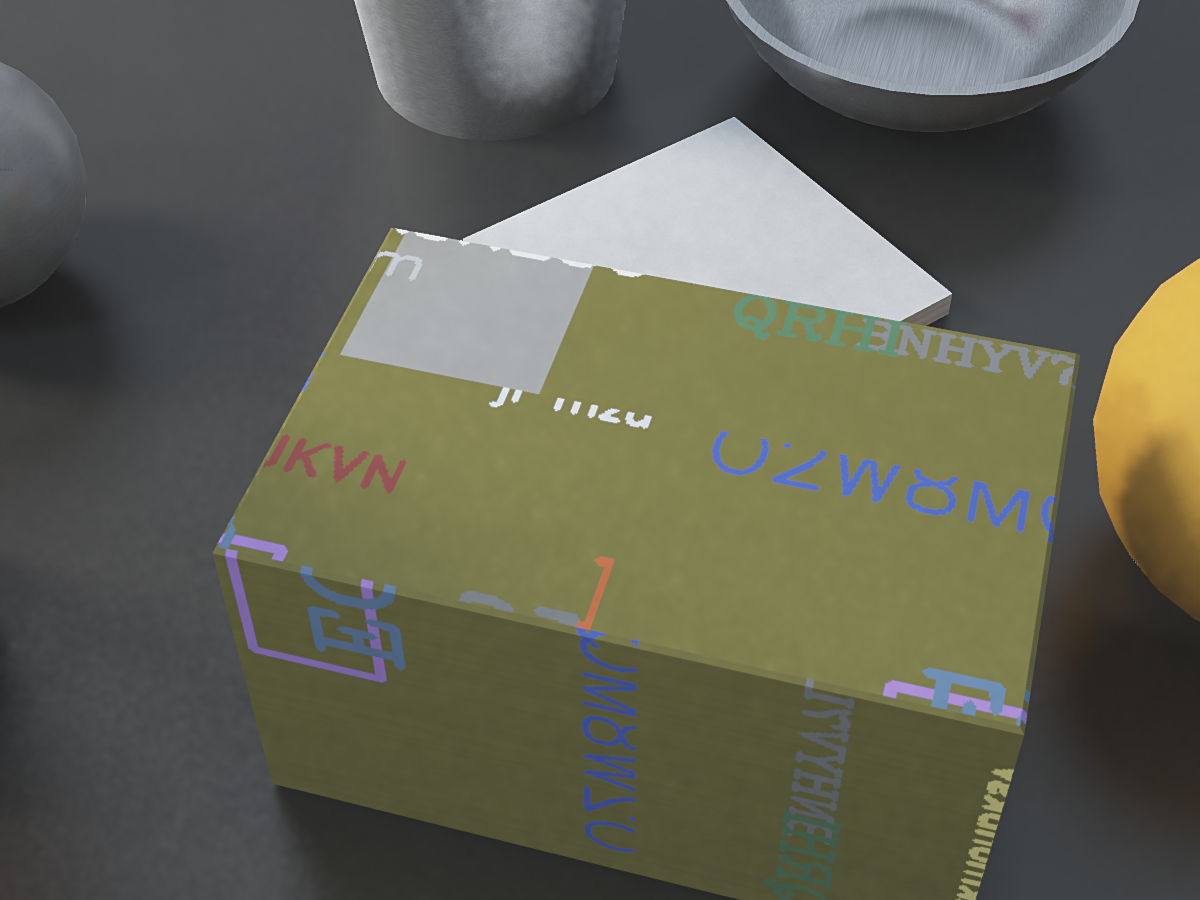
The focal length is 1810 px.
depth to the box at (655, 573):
10.6 inches.
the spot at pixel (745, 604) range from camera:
10.4 inches.
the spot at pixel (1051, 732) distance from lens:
12.9 inches.
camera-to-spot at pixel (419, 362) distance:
11.8 inches.
